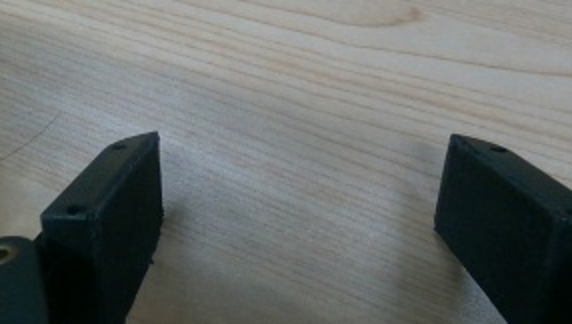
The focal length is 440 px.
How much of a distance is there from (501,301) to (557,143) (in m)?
0.064

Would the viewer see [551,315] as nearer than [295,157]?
Yes

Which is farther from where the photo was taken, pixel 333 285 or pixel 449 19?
pixel 449 19

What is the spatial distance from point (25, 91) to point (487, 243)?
0.122 meters

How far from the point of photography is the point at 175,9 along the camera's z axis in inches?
5.34

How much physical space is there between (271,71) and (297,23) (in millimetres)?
21

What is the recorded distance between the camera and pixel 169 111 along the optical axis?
0.118 m

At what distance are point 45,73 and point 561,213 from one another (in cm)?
12.8

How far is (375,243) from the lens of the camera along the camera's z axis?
105 mm

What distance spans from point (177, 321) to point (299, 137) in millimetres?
54

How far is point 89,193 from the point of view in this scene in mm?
66

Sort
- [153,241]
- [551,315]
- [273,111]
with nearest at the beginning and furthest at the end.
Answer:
[551,315]
[153,241]
[273,111]

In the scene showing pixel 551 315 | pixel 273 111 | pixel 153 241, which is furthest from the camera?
pixel 273 111

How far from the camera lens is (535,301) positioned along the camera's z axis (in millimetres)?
69

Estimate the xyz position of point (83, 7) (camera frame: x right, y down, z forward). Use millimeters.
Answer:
(-66, -50, 134)

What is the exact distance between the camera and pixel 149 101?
11.9 cm

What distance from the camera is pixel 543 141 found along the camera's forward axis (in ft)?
0.393

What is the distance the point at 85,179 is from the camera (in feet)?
0.231

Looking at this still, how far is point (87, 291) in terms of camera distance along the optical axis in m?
0.064

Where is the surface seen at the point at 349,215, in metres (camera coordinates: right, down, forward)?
(0.015, 0.013, 0.107)

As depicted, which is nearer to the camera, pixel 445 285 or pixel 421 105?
pixel 445 285

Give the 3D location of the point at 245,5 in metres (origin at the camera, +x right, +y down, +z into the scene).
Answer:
(-0.013, -0.051, 0.138)

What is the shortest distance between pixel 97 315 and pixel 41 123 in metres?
0.071
